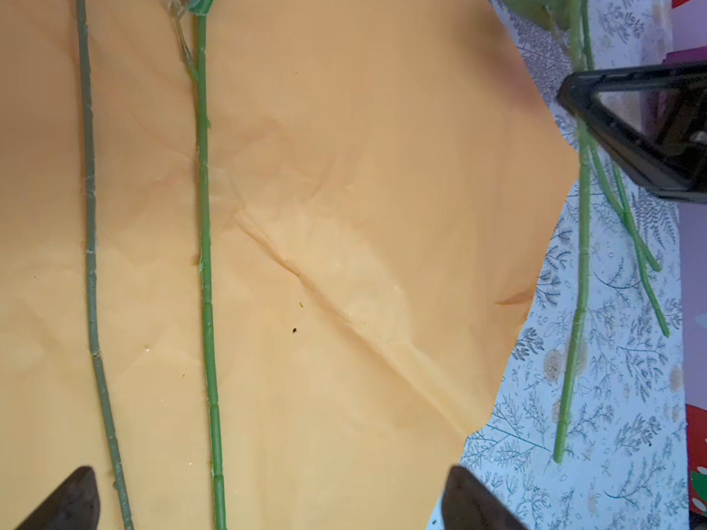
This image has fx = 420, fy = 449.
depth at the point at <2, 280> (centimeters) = 15.5
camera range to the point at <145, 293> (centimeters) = 19.3
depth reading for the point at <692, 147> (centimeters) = 23.9
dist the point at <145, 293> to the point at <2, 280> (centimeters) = 6.0
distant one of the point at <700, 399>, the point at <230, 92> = point at <700, 399>
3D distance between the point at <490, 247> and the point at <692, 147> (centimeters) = 14.3
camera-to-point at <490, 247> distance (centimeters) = 36.3
